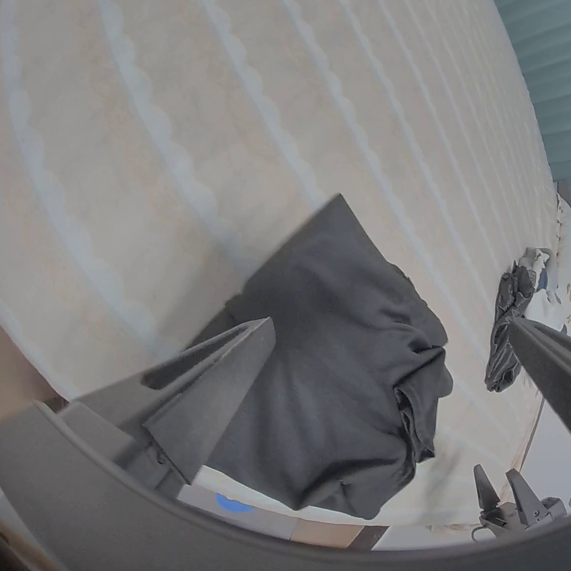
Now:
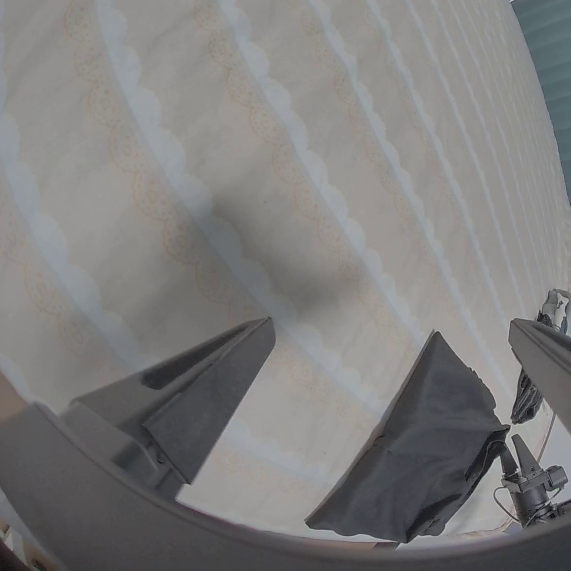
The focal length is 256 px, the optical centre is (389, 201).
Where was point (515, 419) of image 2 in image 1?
[490, 384]
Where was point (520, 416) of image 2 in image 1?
[495, 380]
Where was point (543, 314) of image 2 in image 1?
[519, 266]
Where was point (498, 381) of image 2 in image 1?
[457, 319]
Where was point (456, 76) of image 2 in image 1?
out of view
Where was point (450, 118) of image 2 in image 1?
[381, 0]
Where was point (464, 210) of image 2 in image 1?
[394, 83]
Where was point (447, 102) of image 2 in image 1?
out of view
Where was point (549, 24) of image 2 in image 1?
out of view
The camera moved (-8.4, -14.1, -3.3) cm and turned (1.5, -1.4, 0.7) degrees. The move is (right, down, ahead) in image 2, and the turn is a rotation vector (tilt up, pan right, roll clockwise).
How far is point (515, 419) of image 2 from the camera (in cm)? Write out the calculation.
Match in image 1: (490, 384)
Lens distortion: too large to triangulate
Depth ≈ 44.6 cm
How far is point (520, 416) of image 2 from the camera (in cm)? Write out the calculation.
Match in image 1: (495, 380)
Lens distortion: too large to triangulate
Depth ≈ 44.2 cm
